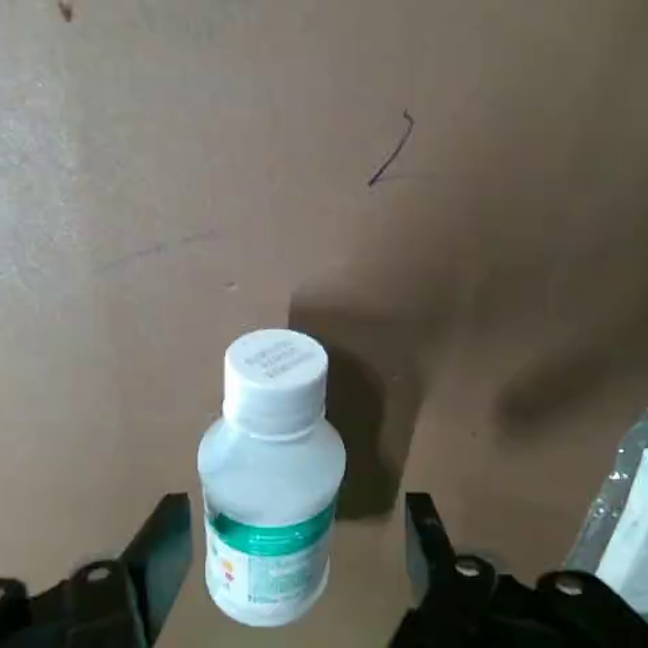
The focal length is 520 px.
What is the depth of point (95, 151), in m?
0.142
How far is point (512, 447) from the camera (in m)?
0.183
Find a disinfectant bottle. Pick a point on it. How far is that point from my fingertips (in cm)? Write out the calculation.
Where the fingertips would meet: pixel (301, 509), depth ≈ 15.6 cm
Disinfectant bottle: pixel (272, 458), depth ≈ 14.7 cm
Ahead = object depth - fingertip depth = 14.7 - 15.6 = -0.9 cm
Right of the fingertips ≈ -0.8 cm
Down from the fingertips ≈ -1.7 cm
Distance = √(ahead² + right² + down²) = √((-0.9)² + (-0.8)² + (-1.7)²) = 2.1 cm
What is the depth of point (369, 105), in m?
0.130
